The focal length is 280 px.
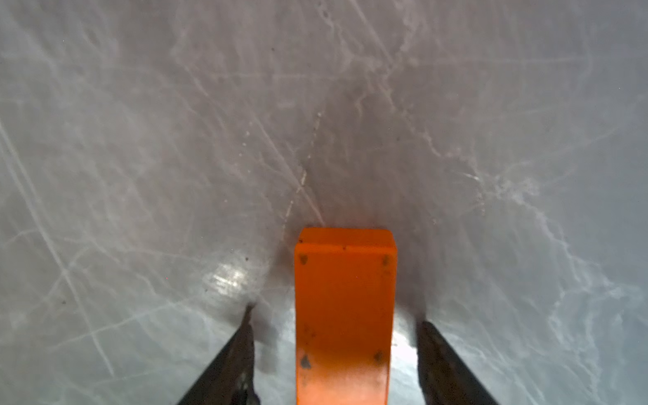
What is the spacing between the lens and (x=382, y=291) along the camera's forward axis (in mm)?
78

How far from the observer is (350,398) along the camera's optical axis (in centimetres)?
8.9

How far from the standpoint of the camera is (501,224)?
0.277 ft

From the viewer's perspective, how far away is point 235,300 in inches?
3.97

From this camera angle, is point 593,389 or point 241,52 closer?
point 241,52

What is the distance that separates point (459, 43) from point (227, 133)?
7.1 cm

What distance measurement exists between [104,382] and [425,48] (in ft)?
0.524

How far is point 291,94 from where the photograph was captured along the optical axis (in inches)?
3.13

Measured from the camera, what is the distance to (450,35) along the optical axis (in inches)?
2.80

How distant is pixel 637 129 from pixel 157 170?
0.143 metres

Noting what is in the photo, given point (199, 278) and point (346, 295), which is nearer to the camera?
point (346, 295)

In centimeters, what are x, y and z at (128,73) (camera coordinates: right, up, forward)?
(-5.7, 3.6, 8.2)

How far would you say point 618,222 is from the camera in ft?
0.265

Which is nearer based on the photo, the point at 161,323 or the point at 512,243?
the point at 512,243

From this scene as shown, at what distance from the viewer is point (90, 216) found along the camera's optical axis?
0.097 metres

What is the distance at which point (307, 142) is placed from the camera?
3.27 inches

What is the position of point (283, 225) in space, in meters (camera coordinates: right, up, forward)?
(-0.013, -0.007, 0.091)

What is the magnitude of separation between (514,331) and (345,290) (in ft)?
0.209

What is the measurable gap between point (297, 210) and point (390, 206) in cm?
2.9

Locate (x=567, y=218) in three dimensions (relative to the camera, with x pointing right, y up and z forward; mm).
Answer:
(75, -5, 82)

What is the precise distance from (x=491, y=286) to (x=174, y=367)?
11.7 centimetres
